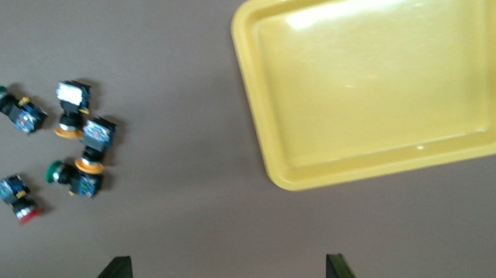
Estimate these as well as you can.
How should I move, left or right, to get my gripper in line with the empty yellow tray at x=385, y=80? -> right
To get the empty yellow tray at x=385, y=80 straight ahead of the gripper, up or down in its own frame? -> up
